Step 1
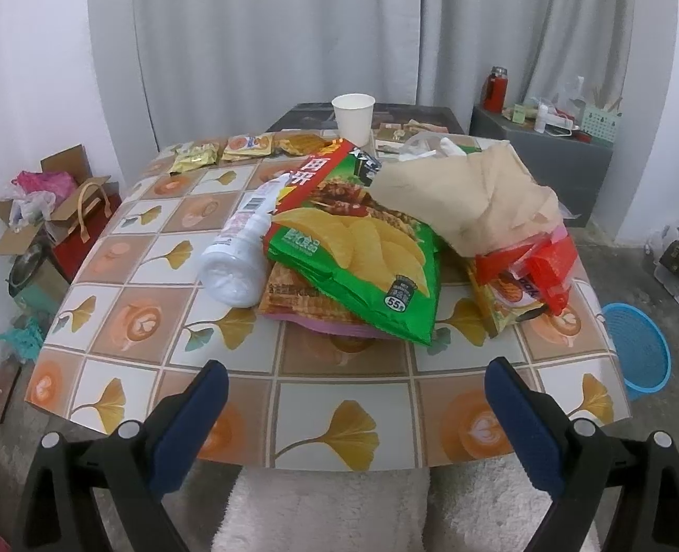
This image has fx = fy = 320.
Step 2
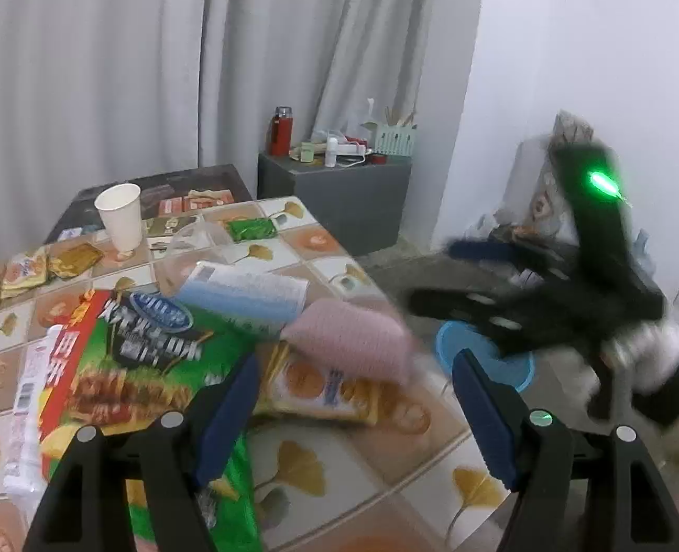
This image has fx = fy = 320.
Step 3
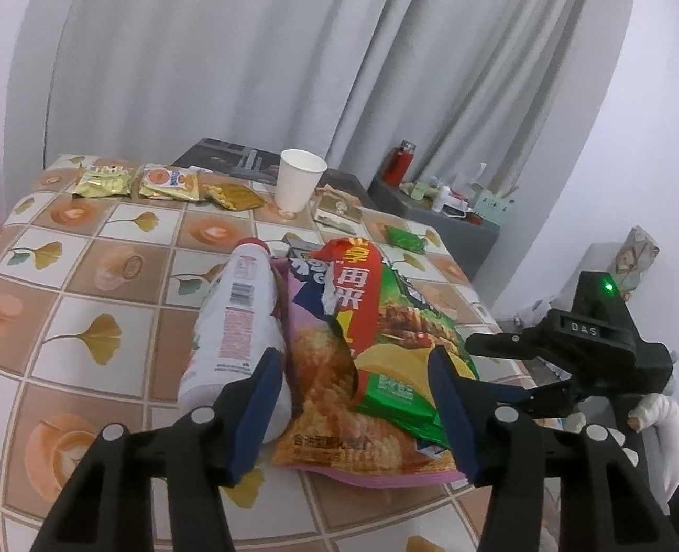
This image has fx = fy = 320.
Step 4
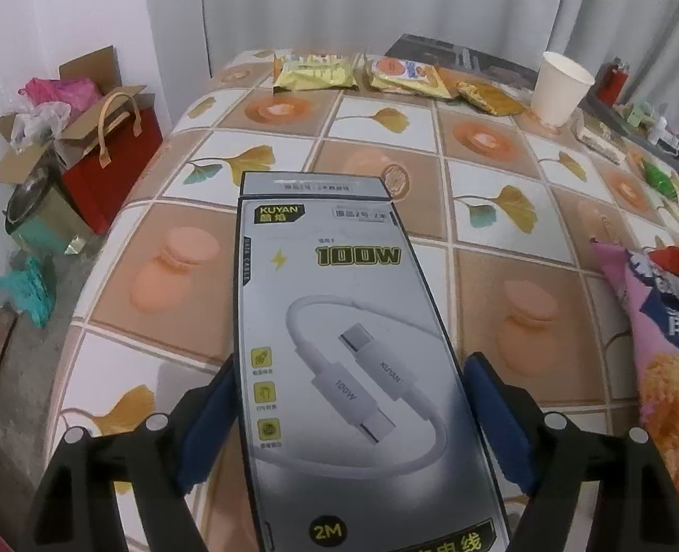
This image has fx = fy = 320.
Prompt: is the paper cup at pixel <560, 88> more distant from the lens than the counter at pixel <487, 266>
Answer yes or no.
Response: yes

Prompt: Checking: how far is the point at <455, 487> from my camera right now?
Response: Somewhere near 77 millimeters.

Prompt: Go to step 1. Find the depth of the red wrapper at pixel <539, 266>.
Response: 231 millimeters, roughly.

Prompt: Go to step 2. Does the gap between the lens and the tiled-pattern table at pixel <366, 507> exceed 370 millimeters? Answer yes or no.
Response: no

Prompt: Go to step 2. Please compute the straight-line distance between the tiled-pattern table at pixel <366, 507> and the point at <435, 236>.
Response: 1411 millimeters or so.

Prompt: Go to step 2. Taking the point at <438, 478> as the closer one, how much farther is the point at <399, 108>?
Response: Approximately 1171 millimeters.

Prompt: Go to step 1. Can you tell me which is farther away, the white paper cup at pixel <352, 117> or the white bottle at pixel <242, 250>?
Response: That's the white paper cup.

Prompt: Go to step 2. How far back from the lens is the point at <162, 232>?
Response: Estimated at 418 millimeters.

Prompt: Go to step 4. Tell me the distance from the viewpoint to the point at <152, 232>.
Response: Roughly 180 millimeters from the viewpoint.

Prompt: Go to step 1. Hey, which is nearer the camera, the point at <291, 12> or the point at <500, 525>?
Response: The point at <500, 525>.

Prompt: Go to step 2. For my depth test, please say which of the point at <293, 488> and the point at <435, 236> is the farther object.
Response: The point at <435, 236> is further away.

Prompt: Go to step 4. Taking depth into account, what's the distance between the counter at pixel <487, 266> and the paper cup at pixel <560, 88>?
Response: approx 287 millimeters

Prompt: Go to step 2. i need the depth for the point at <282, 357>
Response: Its depth is about 258 millimeters.

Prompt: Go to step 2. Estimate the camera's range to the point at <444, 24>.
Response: That's 1021 millimeters.

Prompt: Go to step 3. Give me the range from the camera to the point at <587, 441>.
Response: The point at <587, 441> sits about 56 millimeters away.

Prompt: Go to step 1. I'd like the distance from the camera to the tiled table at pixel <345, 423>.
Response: About 203 millimeters.

